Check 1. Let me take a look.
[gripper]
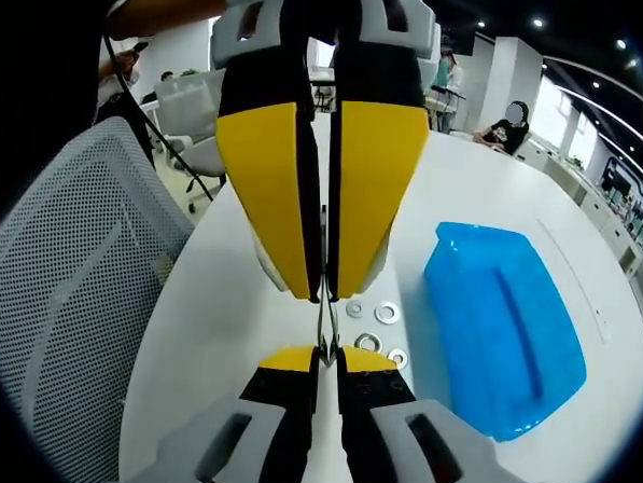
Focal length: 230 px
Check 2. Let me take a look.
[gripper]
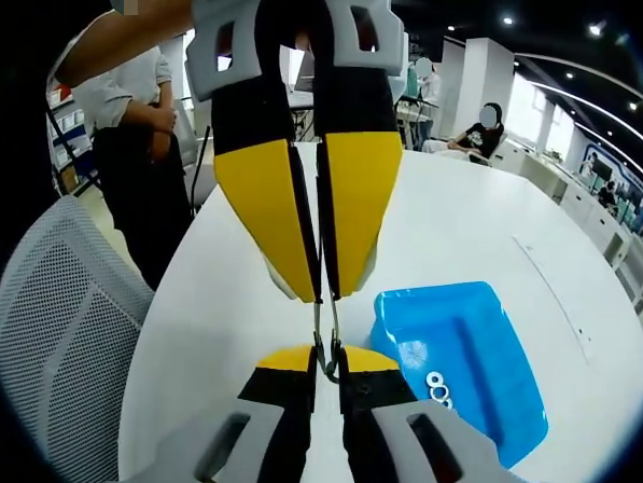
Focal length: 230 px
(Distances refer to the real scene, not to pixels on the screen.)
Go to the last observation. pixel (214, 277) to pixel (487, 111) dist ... 2498 mm
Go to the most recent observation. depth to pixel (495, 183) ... 549 mm
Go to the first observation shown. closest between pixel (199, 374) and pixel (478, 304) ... pixel (199, 374)
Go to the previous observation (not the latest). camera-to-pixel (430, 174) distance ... 360 mm
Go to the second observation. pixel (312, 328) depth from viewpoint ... 198 mm
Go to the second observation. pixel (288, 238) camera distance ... 61 mm
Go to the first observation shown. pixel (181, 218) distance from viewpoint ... 215 mm
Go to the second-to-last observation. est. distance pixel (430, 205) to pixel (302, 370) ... 274 mm
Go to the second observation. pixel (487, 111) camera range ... 1501 mm
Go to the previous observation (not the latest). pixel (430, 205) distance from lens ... 283 mm
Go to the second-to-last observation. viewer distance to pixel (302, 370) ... 82 mm
